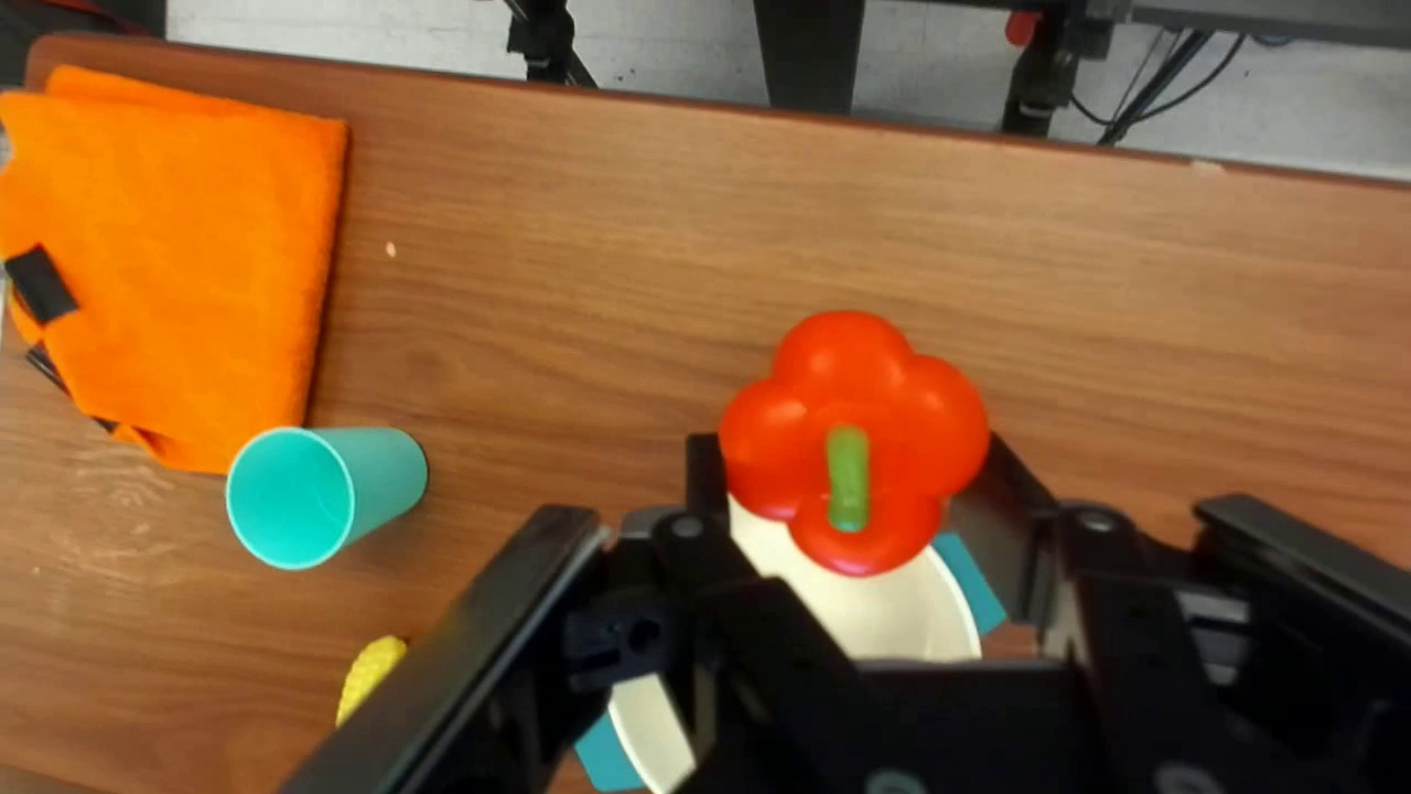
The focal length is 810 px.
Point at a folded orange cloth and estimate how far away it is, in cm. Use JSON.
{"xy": [187, 276], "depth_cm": 35.1}
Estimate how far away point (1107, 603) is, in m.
0.099
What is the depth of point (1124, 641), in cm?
9.2
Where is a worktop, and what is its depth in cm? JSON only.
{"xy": [550, 222], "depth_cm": 34.4}
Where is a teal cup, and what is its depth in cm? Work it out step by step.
Pixel: (327, 499)
Endpoints: (225, 499), (420, 499)
Span in the image = 420 - 225 = 195 px
Physical span ≈ 7.4 cm
Depth = focal length * physical span / span in the image = 810 * 7.4 / 195 = 30.7 cm
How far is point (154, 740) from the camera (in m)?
0.388
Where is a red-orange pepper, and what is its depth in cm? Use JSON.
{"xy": [854, 407], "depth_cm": 15.0}
